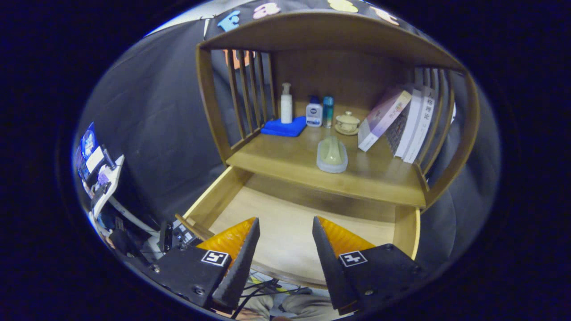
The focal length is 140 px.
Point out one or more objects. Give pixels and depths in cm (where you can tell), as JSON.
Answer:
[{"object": "lidded cup", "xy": [347, 122], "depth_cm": 42.3}, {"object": "blue cloth", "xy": [284, 127], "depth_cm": 47.3}, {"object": "countertop", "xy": [374, 176], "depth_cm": 29.3}, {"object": "white pump bottle", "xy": [286, 103], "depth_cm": 49.6}, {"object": "wooden drawer", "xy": [404, 227]}]

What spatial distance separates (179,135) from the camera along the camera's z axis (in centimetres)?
85.4

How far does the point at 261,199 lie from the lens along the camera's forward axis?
41.2cm

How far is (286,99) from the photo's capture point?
1.596 feet

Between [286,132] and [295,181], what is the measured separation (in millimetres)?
234

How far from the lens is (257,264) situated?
254 millimetres

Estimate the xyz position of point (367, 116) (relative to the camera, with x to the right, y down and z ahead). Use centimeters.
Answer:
(28.2, -19.2, 44.1)

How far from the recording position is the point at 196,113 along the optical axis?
91.6 cm

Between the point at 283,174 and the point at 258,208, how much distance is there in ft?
0.516

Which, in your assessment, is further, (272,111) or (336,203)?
(272,111)

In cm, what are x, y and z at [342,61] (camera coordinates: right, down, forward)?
(18.0, -39.4, 33.7)

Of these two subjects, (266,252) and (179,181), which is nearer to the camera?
(266,252)

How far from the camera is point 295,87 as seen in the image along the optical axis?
478 mm

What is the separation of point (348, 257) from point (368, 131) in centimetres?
39.1

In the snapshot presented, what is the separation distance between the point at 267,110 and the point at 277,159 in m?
0.303

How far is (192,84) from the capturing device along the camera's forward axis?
0.753 metres

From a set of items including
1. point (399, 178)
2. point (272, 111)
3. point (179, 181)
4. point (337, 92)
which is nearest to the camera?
point (399, 178)

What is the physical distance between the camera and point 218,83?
85.3cm
